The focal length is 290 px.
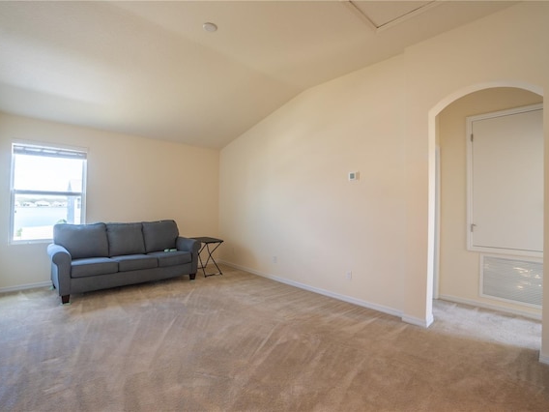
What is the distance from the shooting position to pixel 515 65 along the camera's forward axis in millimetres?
2427

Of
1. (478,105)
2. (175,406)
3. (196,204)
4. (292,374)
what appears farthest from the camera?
(196,204)

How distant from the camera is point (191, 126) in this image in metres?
5.00

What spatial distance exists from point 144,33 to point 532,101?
426 centimetres

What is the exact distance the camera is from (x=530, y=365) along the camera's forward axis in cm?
222

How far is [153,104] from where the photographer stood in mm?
4142

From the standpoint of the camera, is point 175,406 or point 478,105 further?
point 478,105

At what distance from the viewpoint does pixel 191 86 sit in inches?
150

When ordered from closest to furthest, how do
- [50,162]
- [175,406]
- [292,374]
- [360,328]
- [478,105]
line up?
[175,406] → [292,374] → [360,328] → [478,105] → [50,162]

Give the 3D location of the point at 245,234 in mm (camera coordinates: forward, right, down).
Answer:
(5509, -555, 541)

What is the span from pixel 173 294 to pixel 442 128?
4.35 m

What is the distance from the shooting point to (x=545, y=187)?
7.36 feet

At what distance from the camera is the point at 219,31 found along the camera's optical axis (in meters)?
2.85

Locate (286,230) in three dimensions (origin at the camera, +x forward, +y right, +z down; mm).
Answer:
(4645, 199, 395)

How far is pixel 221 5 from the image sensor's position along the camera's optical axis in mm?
2492

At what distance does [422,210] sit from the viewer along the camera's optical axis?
117 inches

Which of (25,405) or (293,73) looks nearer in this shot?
(25,405)

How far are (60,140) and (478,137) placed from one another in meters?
5.85

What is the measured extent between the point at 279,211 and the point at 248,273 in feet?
4.50

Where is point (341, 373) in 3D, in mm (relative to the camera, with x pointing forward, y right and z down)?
(2102, 493, 1225)

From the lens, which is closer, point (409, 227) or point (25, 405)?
point (25, 405)

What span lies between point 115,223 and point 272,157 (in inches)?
108

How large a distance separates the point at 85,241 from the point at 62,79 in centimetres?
215
